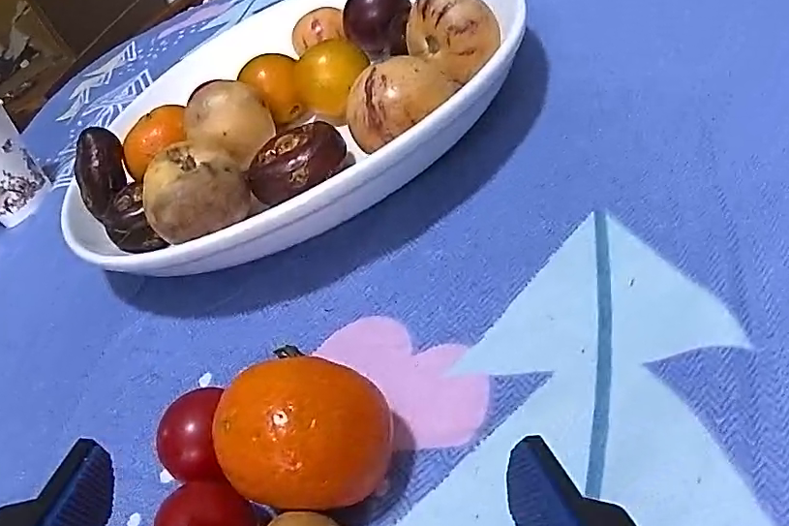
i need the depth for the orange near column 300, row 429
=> 13.2 cm
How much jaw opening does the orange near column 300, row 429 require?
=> 4.3 cm
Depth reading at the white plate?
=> 19.0 cm
